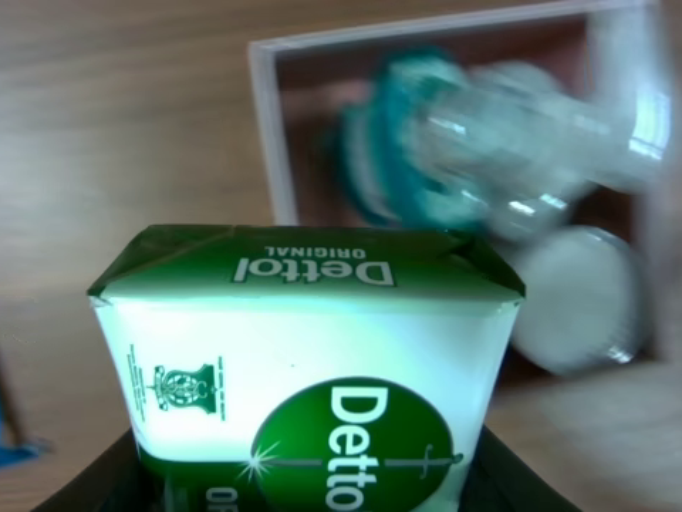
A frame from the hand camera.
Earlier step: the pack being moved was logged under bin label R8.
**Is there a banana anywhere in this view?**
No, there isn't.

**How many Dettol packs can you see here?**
There is one Dettol pack.

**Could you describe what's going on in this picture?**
A green and white Dettol pack is close to the camera, with dark gripper parts visible beside it at the bottom. Behind it, a pale-rimmed box holding blurry clear, teal and whitish items sits on a brown wood-look surface. A bit of something blue shows at the left edge.

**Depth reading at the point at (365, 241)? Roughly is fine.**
0.07 m.

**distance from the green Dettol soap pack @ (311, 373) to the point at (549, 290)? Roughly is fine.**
0.22 m.

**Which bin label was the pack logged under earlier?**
Bin label R8.

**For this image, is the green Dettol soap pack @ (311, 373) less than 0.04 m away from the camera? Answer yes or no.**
No.

